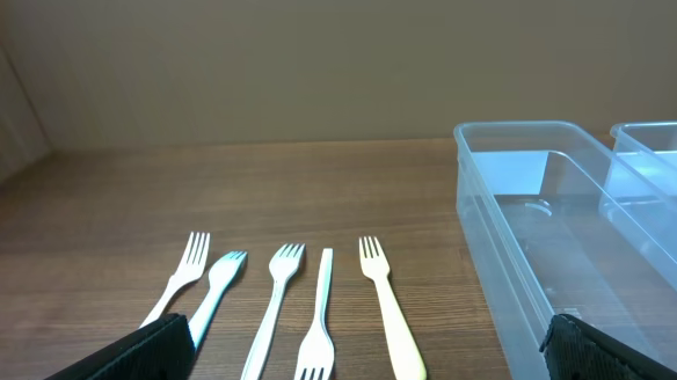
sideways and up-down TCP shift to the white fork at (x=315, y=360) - Left: 1.6 inches, down: 6.1 inches
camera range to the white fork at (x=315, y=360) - 10.9 inches
